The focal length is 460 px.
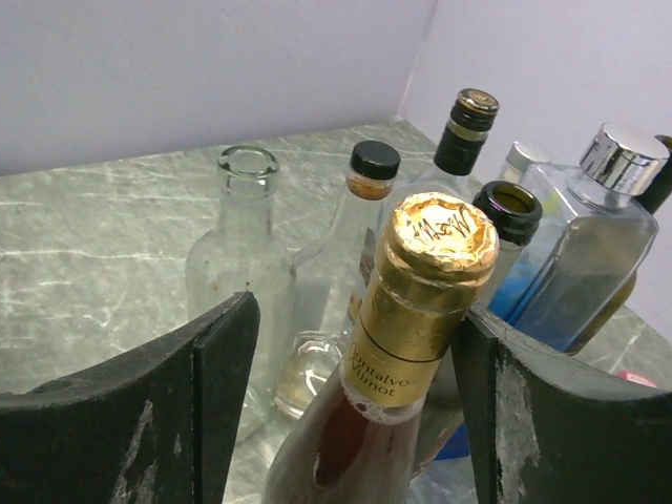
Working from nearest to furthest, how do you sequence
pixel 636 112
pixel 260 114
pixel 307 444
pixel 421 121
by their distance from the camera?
pixel 307 444 < pixel 636 112 < pixel 260 114 < pixel 421 121

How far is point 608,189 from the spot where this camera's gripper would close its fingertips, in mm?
151

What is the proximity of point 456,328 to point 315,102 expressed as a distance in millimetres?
705

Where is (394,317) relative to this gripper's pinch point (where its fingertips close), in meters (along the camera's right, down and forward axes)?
(0.009, -0.001, -0.035)

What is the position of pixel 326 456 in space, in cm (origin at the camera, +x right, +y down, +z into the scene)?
(-0.3, 6.8, 15.2)

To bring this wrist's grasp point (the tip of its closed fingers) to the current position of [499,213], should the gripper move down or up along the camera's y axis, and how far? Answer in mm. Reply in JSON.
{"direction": "up", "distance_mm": 33}

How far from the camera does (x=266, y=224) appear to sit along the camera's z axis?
9.84 inches

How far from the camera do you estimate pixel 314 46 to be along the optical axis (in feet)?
2.281

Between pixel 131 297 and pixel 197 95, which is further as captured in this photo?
pixel 197 95

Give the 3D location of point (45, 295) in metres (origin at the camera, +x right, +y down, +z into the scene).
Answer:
(-0.276, 0.041, 0.453)

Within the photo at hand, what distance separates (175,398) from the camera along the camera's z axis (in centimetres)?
9.3

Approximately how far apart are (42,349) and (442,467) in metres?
0.365

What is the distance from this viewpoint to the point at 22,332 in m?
0.422

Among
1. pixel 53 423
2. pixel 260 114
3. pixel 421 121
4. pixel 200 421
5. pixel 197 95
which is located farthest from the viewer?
pixel 421 121

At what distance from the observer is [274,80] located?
698 mm

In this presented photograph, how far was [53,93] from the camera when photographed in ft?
1.818

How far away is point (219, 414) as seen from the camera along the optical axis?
0.386ft

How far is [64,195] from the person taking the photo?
21.88 inches

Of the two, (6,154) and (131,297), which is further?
(6,154)

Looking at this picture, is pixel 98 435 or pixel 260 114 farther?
pixel 260 114

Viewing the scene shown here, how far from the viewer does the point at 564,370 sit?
0.081 meters

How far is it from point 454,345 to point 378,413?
0.030 meters

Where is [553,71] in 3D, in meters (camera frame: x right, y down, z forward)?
(0.307, -0.254, 0.616)

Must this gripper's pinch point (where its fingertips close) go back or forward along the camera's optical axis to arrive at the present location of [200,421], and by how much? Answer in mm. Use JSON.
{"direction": "back", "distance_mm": 44}

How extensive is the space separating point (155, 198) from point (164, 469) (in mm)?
538

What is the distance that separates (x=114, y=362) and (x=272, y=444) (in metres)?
0.322

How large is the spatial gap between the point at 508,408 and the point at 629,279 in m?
0.217
